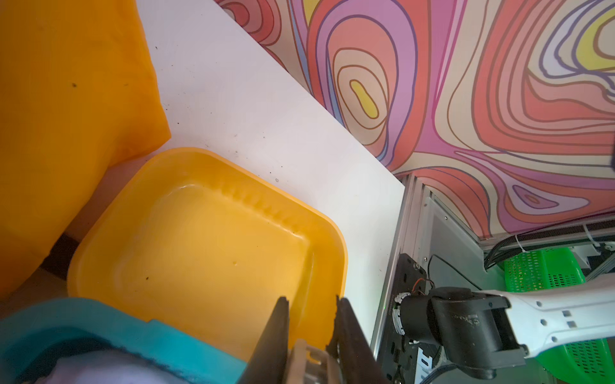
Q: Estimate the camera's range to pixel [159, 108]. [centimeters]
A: 19.5 cm
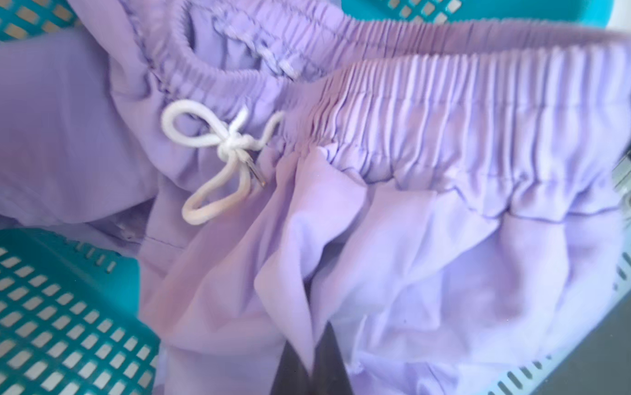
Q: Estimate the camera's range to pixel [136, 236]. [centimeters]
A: 19.9 cm
